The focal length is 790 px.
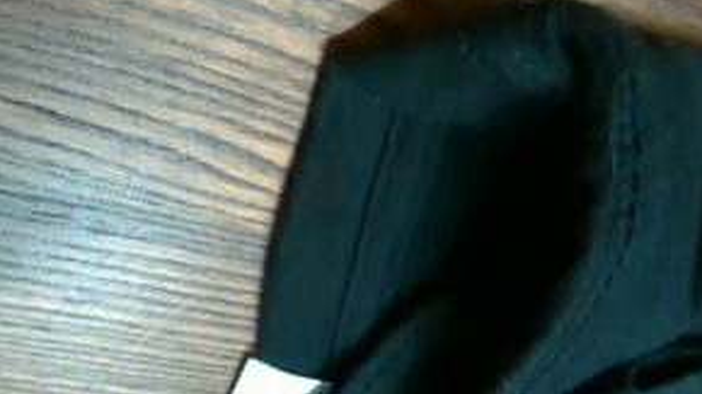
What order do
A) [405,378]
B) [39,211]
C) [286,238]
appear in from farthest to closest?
1. [405,378]
2. [286,238]
3. [39,211]

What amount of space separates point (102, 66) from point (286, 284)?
2.43 inches

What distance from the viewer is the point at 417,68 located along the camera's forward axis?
140mm

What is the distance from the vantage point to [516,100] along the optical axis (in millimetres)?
148

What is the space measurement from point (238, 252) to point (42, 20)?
0.06 meters

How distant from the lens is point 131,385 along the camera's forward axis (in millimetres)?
170

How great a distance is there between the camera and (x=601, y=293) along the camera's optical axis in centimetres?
16.0

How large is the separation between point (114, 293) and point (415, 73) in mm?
72

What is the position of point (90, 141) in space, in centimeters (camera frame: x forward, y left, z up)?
(13.2, 4.5, 1.0)

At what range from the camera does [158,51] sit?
12.7 cm

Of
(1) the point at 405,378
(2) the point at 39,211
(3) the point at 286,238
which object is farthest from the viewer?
(1) the point at 405,378

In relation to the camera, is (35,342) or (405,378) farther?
(405,378)

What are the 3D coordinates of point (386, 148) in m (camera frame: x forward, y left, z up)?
(0.152, -0.006, 0.009)

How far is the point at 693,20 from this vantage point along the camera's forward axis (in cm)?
16.1

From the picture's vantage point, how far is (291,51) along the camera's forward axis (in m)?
0.14

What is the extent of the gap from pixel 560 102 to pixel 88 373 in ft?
0.36

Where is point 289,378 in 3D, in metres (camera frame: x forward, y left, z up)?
(0.180, 0.014, -0.042)

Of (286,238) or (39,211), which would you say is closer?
(39,211)

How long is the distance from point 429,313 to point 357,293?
1.7cm

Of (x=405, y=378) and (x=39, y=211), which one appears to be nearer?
(x=39, y=211)

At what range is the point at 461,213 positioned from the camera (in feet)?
0.54

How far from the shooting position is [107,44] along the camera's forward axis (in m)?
0.12

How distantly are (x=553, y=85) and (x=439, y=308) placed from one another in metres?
0.05
